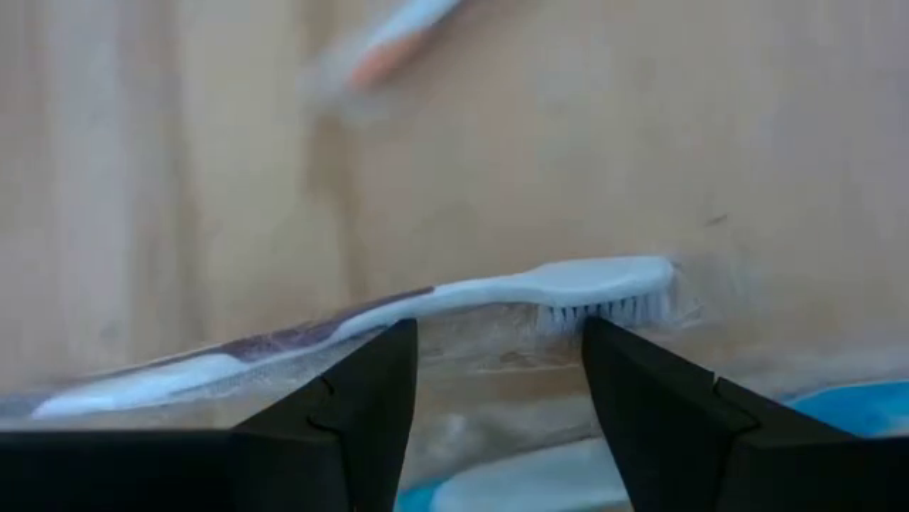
[request] I'd like to know the vertical offset, gripper frame, from my fingers' line to the wrapped toothbrush at 469,296. Measure in inches. Use a full sentence.
[reply] Measured in the wrist cam image, the wrapped toothbrush at 469,296's vertical distance from the end effector's aim line is 0.5 inches up.
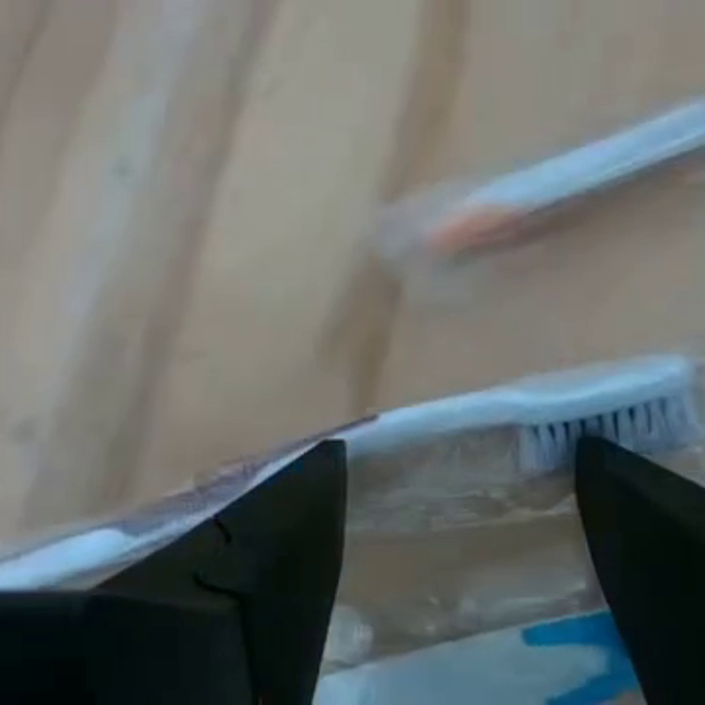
[request] I'd like to know the vertical offset, gripper frame, from my fingers' line to the wrapped toothbrush at 557,423. Measure in inches. Use a full sentence.
[reply] Measured in the wrist cam image, the wrapped toothbrush at 557,423's vertical distance from the end effector's aim line is 0.4 inches up.
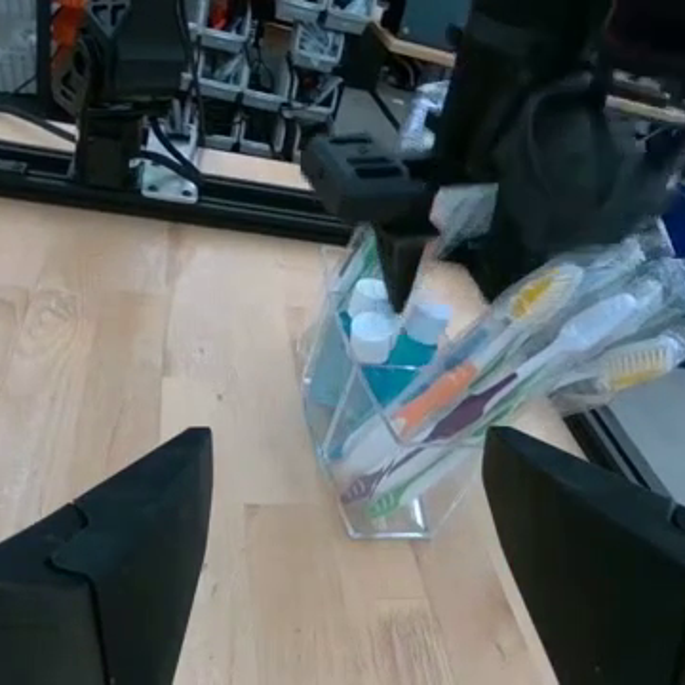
[request] I'd like to know the vertical offset, gripper frame, from my fingers' line to the toothbrushing station at 381,499. Measure in inches. Use a full sentence.
[reply] Measured in the wrist cam image, the toothbrushing station at 381,499's vertical distance from the end effector's aim line is 5.4 inches down.
